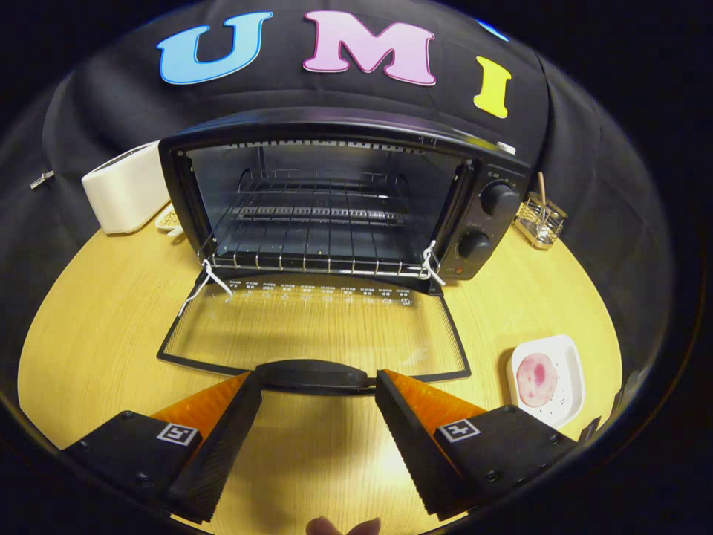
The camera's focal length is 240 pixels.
In this image, the depth of pixel x=497, y=172 is roughly 168 millimetres.
Pixel x=291, y=308 sits 237 millimetres from the camera.
A string stretched from the white toaster near x=125, y=189 to pixel x=291, y=308 would measure 372 millimetres.
